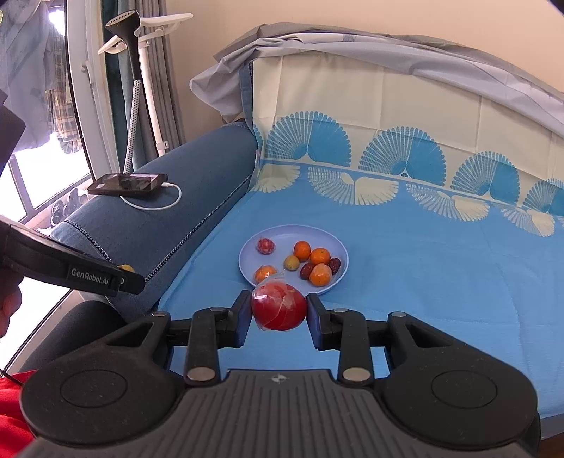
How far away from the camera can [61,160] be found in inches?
62.71

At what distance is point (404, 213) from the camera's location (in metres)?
0.610

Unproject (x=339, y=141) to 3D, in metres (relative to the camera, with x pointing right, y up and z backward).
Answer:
(0.177, 0.282, -0.729)

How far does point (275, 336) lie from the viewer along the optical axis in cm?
36.4

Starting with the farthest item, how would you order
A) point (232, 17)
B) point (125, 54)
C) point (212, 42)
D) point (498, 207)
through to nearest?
point (212, 42) > point (232, 17) > point (125, 54) > point (498, 207)

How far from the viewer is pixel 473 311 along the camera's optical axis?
35.2 cm

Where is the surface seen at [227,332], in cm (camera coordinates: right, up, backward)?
(-1.9, -3.6, -9.3)

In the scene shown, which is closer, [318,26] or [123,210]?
[123,210]

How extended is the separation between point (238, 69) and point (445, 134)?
2.199 feet

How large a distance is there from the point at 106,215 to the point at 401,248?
559 millimetres

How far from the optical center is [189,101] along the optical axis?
40.26 inches

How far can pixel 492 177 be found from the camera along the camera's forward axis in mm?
607

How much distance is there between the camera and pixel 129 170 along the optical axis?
0.781m

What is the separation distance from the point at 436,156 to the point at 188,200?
685 millimetres

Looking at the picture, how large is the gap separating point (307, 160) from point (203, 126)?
23.05 inches

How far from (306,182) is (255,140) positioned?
20.8cm

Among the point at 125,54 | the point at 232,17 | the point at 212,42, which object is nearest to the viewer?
the point at 125,54

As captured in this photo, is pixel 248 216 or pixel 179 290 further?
pixel 248 216

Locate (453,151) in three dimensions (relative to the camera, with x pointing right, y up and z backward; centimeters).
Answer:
(51.3, 25.3, -63.0)

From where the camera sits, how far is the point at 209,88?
75.4 cm

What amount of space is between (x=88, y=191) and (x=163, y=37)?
891mm

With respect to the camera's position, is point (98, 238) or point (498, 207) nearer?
point (98, 238)

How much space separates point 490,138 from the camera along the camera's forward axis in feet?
1.854
